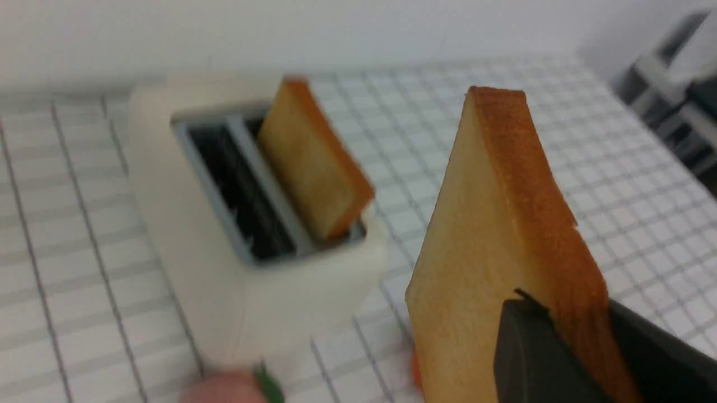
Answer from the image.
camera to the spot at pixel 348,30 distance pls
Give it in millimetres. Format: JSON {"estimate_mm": 622}
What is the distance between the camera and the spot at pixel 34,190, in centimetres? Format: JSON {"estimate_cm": 44.9}
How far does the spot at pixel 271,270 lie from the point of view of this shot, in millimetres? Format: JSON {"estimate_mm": 300}
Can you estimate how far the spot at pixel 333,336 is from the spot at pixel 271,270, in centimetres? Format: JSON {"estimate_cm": 18.1}
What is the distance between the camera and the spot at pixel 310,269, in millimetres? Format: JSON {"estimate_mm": 308}
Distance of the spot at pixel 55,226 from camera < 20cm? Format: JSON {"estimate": false}
